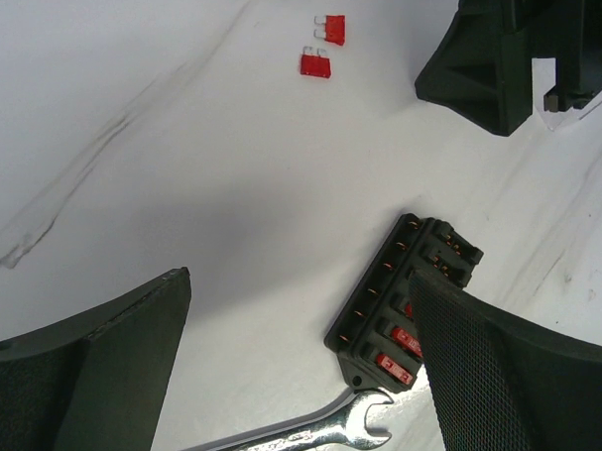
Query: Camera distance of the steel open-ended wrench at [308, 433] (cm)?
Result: 20.6 cm
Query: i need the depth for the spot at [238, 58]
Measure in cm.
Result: 22.7 cm
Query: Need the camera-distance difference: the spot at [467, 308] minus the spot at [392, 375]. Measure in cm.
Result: -9.7 cm
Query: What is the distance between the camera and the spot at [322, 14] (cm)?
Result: 24.5 cm
